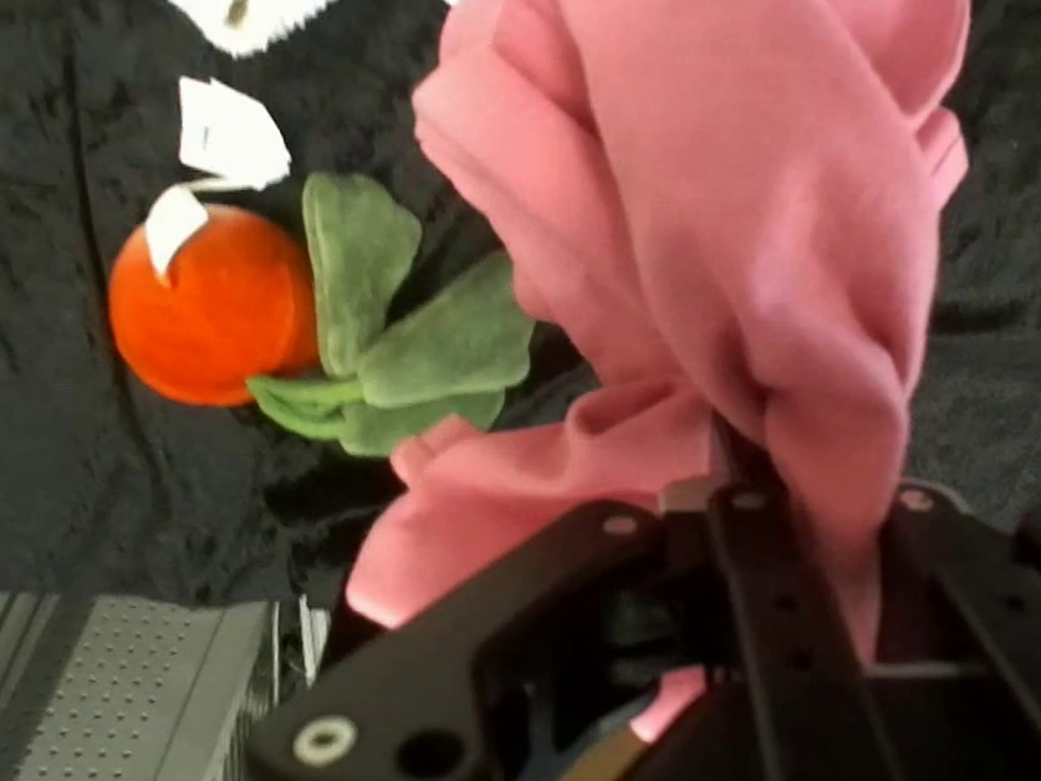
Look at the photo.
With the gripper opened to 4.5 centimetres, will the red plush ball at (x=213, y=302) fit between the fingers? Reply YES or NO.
NO
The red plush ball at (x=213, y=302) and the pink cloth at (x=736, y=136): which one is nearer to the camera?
The pink cloth
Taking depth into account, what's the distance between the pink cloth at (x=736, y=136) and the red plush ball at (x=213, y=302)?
Approximately 25.4 centimetres
